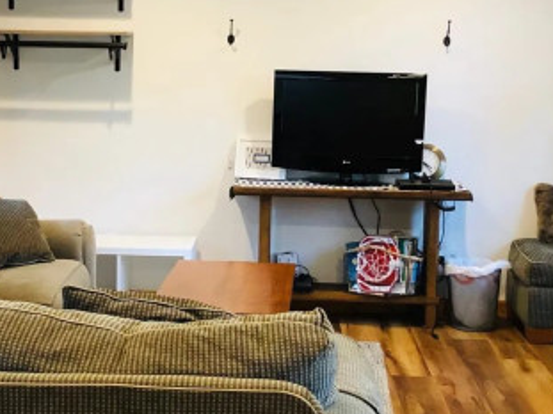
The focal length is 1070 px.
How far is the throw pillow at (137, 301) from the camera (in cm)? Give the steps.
Opposite edges: (62, 297), (233, 314)
Actual span ≈ 37.2 cm
Span in pixels = √((233 − 62)² + (314 − 297)²) = 172 px
Depth = focal length × actual span ÷ span in pixels = 1070 × 37.2 ÷ 172 = 231.4 cm
